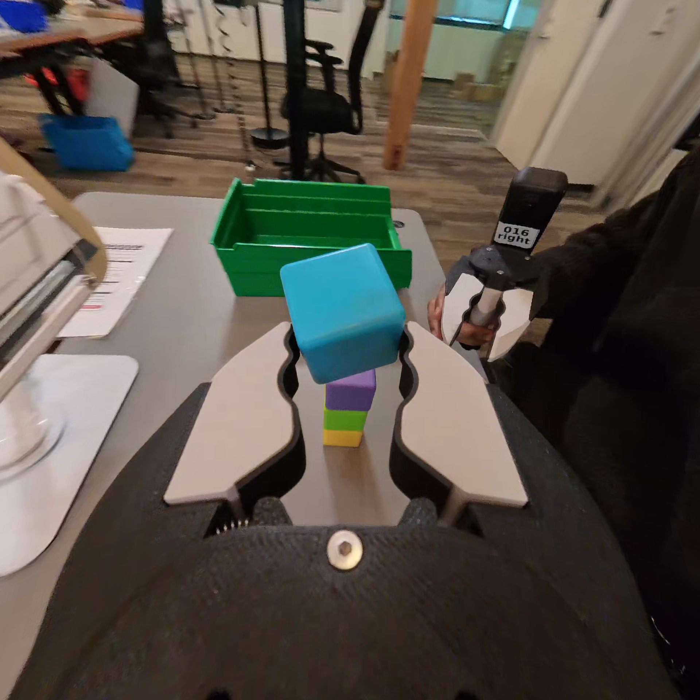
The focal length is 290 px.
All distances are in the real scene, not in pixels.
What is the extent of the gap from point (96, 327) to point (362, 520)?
435 millimetres

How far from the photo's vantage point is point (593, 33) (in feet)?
7.005

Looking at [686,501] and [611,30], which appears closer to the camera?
[686,501]

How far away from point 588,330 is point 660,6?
3076 millimetres

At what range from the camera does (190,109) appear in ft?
11.031

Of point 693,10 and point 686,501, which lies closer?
point 686,501

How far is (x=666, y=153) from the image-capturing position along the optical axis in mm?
2154

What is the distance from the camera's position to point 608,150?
246.8 centimetres

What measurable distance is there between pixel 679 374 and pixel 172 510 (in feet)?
1.321

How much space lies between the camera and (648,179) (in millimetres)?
2256

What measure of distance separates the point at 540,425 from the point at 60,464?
0.552m

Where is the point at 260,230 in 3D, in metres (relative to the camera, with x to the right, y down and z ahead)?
(-0.179, -0.239, 0.587)

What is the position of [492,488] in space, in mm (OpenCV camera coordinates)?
(31, 30, 63)

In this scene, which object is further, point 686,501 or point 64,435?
point 64,435

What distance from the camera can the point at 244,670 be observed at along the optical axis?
0.038 meters

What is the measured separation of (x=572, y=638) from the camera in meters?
0.041

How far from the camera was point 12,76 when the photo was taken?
1.538 meters
